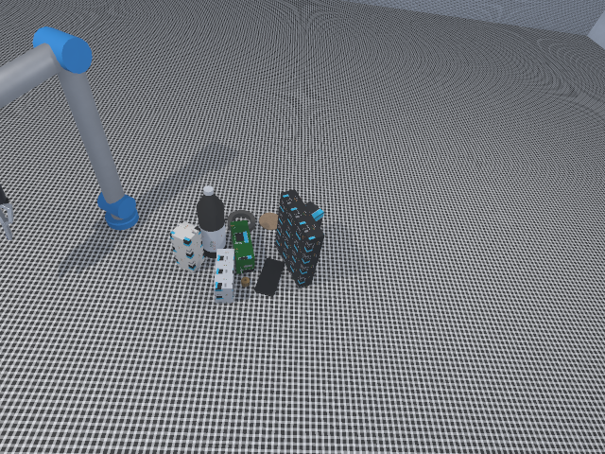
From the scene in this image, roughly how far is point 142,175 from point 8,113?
0.793 m

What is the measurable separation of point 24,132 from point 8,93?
3.313ft

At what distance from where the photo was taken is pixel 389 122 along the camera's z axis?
2071 mm

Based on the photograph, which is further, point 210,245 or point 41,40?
point 210,245

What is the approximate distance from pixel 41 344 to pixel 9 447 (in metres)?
0.262

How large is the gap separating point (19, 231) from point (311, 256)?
3.492 ft

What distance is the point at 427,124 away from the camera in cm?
211.0

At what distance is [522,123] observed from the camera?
226.0cm

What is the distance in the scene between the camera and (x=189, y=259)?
119.7cm

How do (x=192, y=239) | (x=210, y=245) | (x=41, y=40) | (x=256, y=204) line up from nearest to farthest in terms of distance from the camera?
(x=41, y=40) < (x=192, y=239) < (x=210, y=245) < (x=256, y=204)

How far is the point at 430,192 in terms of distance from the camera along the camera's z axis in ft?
5.601

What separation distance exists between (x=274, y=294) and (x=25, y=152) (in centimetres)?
127.7

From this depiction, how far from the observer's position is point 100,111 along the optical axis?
1799 millimetres

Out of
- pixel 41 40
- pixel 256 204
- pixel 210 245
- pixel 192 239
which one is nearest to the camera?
pixel 41 40

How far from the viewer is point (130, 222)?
1.336 meters

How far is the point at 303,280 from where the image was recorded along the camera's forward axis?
1.235 metres

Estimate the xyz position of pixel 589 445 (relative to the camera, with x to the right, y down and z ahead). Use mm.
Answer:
(847, 646, 1047)

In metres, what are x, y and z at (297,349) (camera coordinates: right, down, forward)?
(-0.016, 0.389, 1.126)

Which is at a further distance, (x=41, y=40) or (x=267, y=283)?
(x=267, y=283)

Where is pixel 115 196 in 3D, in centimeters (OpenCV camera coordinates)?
(-65.4, -10.8, 124.3)

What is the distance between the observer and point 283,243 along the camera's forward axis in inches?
50.74

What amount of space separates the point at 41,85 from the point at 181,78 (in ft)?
2.340
